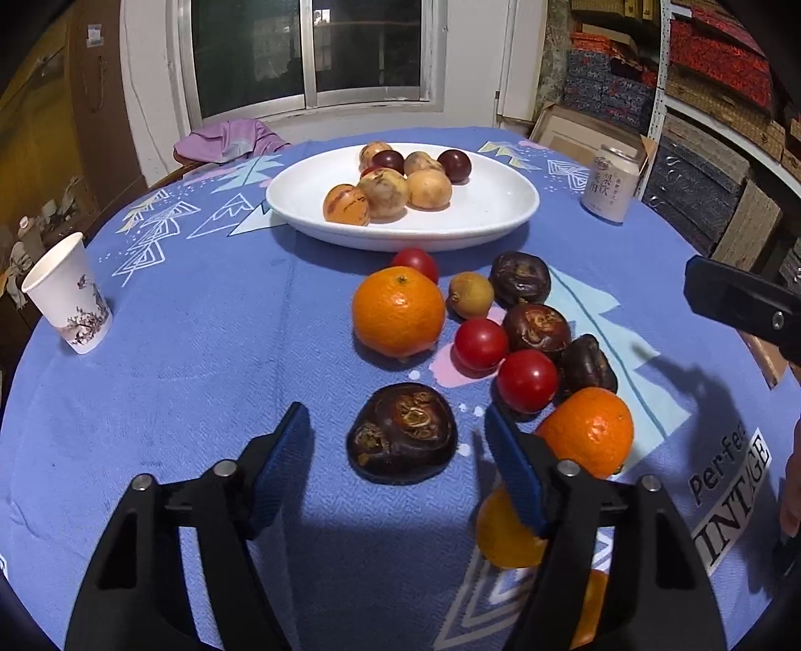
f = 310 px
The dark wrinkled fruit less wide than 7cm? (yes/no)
Yes
